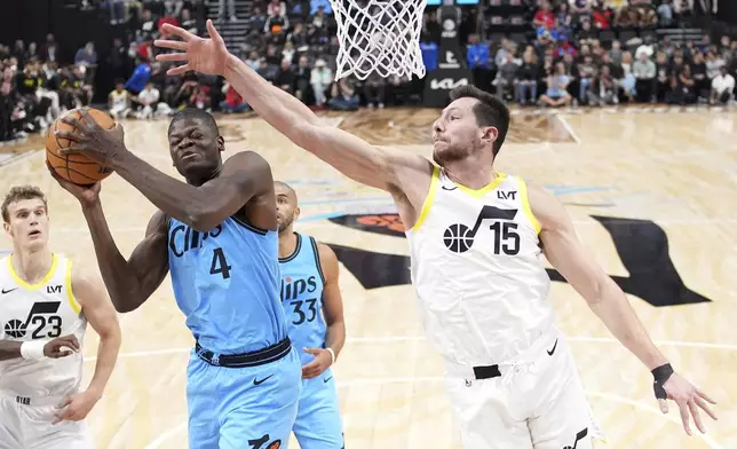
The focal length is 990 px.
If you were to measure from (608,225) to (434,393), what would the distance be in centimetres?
546

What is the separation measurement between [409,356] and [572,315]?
1766 mm

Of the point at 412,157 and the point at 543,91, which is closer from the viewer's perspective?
the point at 412,157

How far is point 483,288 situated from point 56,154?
1.64 metres

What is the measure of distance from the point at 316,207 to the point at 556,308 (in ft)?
15.6

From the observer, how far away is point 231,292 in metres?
3.85

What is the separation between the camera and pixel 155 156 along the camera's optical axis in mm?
16875

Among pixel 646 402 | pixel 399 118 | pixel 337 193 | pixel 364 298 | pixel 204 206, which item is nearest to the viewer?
pixel 204 206

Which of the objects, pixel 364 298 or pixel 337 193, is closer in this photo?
pixel 364 298

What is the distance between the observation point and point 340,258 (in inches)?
416

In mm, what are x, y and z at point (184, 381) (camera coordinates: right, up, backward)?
(-1373, -1176, -7410)

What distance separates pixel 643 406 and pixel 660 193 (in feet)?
24.7

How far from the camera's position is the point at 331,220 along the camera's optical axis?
12.3m

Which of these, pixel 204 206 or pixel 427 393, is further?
pixel 427 393

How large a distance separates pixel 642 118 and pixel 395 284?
13.3 m

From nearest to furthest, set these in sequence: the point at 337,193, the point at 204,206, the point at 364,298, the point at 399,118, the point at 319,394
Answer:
the point at 204,206 < the point at 319,394 < the point at 364,298 < the point at 337,193 < the point at 399,118

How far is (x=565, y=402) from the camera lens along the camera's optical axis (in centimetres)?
383

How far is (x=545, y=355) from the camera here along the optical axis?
3.85 metres

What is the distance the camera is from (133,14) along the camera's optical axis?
85.6 ft

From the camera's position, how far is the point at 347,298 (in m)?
9.36

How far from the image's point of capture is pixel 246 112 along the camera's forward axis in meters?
23.2

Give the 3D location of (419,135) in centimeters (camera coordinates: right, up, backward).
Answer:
(97, 168, -1881)

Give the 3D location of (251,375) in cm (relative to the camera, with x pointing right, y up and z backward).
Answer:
(-46, -59, -389)
